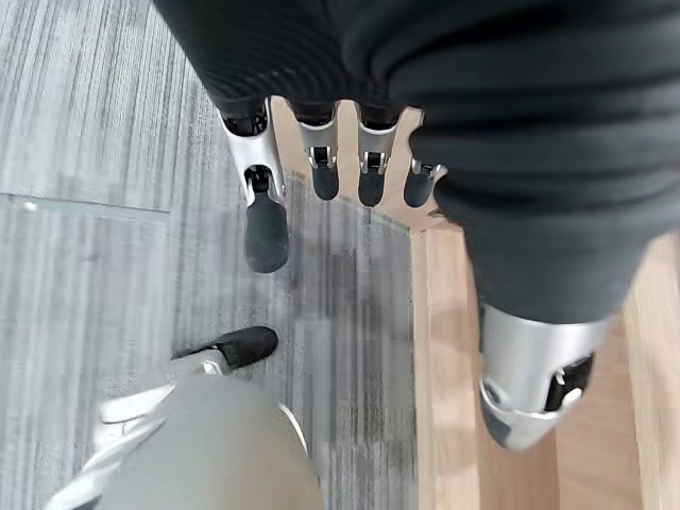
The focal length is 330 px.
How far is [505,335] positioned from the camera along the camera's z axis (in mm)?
69

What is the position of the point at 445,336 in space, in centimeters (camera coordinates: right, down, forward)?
(20.7, 13.2, 70.0)

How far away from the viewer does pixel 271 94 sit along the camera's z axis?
8.1 centimetres

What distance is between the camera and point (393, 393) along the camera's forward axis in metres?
0.70

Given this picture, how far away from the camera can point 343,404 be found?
0.66m

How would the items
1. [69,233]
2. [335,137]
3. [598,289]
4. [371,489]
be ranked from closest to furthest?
[598,289] → [335,137] → [69,233] → [371,489]

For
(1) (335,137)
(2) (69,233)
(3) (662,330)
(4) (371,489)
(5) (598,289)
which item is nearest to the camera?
(5) (598,289)

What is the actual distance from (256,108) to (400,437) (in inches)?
28.71

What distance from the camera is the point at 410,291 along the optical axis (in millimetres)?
743

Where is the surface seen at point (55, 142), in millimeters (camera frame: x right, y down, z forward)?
(-485, -218, 550)

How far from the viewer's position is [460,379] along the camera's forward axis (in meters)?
0.70

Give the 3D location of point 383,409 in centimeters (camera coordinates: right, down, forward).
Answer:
(7.3, 28.3, 69.1)

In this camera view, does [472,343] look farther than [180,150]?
Yes

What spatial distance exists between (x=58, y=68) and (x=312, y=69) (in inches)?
30.02

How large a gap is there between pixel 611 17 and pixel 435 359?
697 millimetres

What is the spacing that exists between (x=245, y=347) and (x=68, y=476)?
0.31 m

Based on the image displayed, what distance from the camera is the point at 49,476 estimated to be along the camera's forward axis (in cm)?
48.9

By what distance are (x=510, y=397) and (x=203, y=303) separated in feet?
1.95

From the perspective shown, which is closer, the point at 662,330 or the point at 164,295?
the point at 662,330

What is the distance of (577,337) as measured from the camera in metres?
0.06

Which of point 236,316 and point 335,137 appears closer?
point 335,137

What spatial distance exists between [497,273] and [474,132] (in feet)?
0.08

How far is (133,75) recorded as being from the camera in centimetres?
60.2
